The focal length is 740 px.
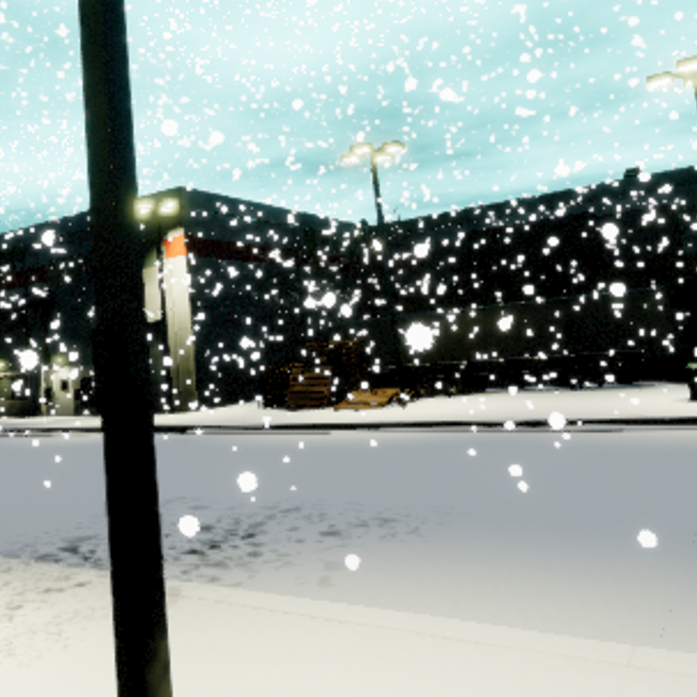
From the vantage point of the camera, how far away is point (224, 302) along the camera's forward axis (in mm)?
37924

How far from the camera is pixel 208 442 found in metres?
24.1

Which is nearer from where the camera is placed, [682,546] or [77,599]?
[77,599]

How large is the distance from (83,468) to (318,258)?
29584 millimetres

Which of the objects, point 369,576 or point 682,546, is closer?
point 369,576

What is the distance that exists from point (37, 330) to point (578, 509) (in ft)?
114

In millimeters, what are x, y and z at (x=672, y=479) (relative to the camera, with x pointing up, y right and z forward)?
(-2009, 5222, 14288)

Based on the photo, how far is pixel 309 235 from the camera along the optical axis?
46799 millimetres

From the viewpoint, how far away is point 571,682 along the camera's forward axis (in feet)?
19.4

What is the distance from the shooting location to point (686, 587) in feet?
28.6

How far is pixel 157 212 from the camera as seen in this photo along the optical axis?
1320 inches

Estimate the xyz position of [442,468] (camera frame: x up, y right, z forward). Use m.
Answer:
(-2.34, 1.76, 16.73)

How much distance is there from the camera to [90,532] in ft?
40.2

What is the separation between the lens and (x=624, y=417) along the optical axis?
21194 millimetres

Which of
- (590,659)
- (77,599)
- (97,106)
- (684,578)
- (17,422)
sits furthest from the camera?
(17,422)

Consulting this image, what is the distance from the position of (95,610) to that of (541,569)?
501cm

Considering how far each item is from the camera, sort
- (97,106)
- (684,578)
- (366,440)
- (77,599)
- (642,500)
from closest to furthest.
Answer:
(97,106) < (77,599) < (684,578) < (642,500) < (366,440)

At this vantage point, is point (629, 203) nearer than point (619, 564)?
No

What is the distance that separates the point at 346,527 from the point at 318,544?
3.10 feet

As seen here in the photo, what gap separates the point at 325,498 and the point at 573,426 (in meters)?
9.79

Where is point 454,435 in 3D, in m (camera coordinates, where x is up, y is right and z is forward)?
(-2.20, 2.65, 21.97)

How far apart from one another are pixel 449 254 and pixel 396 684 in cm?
3900

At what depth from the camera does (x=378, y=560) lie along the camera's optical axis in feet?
33.0
